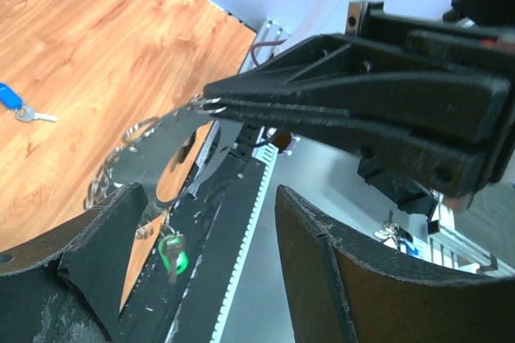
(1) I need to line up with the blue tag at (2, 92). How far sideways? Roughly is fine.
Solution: Left by 28 cm
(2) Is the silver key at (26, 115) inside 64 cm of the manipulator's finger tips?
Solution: Yes
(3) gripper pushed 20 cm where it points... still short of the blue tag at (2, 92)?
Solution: Yes
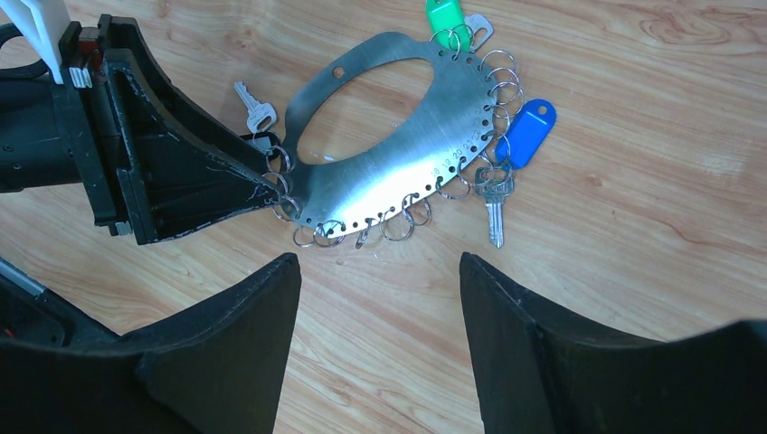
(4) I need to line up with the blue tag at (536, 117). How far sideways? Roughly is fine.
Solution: Right by 10 cm
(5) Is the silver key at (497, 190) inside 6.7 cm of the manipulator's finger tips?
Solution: No
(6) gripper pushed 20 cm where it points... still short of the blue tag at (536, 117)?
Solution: No
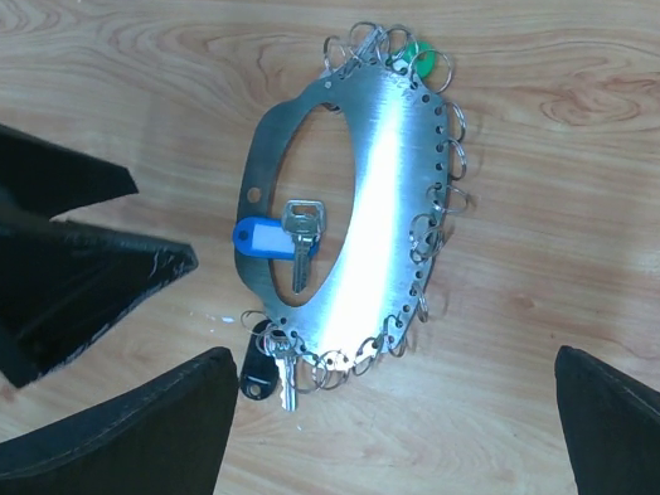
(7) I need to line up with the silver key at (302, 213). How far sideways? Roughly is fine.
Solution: Left by 5 cm
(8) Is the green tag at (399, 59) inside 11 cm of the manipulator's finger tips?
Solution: No
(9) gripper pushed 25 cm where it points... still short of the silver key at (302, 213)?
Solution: No
